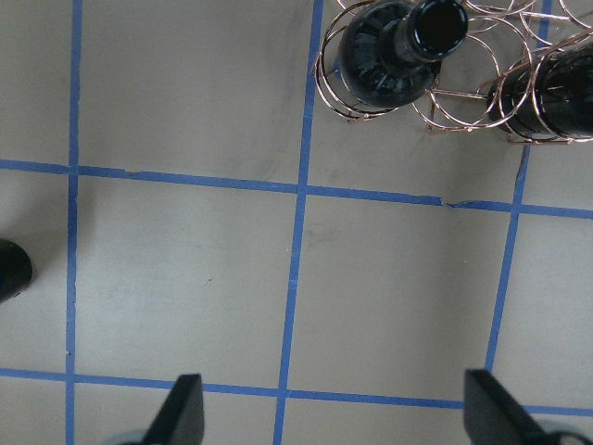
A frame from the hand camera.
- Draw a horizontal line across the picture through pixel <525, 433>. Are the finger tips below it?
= no
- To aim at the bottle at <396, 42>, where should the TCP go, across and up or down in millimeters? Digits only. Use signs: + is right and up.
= (+40, +149)
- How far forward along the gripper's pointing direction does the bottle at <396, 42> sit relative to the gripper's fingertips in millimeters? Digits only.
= 84
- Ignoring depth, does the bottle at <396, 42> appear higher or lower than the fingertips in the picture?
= higher
